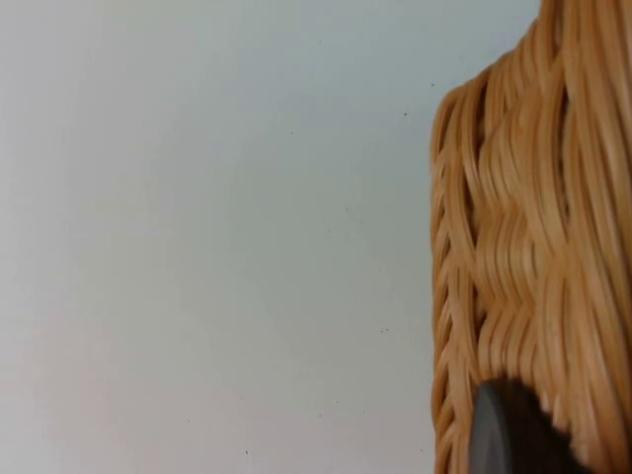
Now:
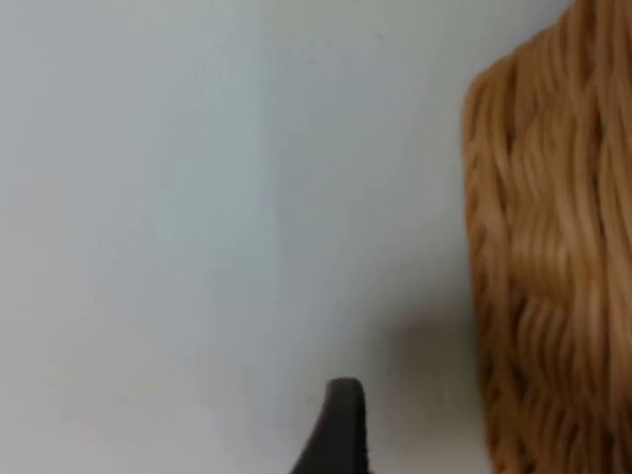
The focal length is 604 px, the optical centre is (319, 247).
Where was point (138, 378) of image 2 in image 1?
[246, 395]
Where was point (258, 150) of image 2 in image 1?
[299, 274]
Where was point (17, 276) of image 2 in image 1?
[189, 343]
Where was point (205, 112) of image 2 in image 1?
[272, 259]
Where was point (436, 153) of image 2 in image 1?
[399, 267]
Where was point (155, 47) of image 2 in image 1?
[247, 232]
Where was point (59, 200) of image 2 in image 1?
[207, 306]
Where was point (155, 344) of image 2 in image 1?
[253, 377]
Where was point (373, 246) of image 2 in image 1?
[368, 321]
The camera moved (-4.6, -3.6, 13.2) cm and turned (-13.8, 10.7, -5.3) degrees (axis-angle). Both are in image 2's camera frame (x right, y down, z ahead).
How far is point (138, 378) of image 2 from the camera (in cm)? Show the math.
Same point in image 1: (246, 395)
Lens distortion: small
With the camera's turn undone = (246, 395) rotated by (13.8, -10.7, 5.3) degrees = (124, 237)
Shift in y = 237 − 378 = -141 px
Pixels from centre = 237 − 247 = -10 px
Depth = (focal length × move down − pixels from centre × move ahead) ÷ shift = (604 × (-3.6) − (-10) × 13.2) ÷ (-141) = (-2174.4 − (-132)) ÷ (-141) = -2042.4 ÷ (-141) = 14.5 cm
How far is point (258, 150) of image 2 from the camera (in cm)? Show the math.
Same point in image 1: (299, 274)
Lens distortion: small
With the camera's turn undone = (299, 274) rotated by (13.8, -10.7, 5.3) degrees = (187, 118)
Shift in x = 187 − 258 = -71 px
Pixels from centre = 187 − 319 = -132 px
Depth = (focal length × move right − pixels from centre × move ahead) ÷ shift = (604 × (-4.6) − (-132) × 13.2) ÷ (-71) = (-2778.4 − (-1742.4)) ÷ (-71) = -1036 ÷ (-71) = 14.6 cm
